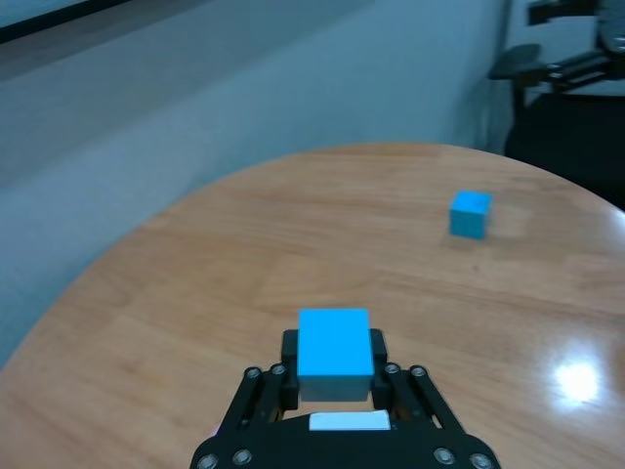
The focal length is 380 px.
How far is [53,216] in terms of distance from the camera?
0.44 metres

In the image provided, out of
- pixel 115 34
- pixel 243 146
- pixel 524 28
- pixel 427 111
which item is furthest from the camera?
pixel 524 28

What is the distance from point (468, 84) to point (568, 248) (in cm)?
96.6

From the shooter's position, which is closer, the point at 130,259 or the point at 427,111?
the point at 130,259

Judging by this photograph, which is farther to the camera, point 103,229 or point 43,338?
point 103,229

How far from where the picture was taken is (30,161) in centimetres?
41.0

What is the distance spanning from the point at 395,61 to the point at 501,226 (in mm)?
604

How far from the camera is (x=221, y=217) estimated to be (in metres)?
0.48

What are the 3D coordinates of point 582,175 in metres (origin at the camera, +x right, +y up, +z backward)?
(0.631, 0.145, -0.872)

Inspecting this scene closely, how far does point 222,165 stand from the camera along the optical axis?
59.0cm

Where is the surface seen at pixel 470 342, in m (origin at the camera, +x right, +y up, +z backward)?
(0.117, -0.075, -0.275)

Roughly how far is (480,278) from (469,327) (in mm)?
51

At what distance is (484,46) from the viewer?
1130 millimetres

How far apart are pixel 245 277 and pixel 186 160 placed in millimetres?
244

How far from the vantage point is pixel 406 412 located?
12.5 cm

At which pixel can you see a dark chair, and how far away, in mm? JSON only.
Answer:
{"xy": [547, 68], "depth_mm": 290}

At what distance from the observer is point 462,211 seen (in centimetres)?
33.9

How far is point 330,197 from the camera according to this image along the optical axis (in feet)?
1.50
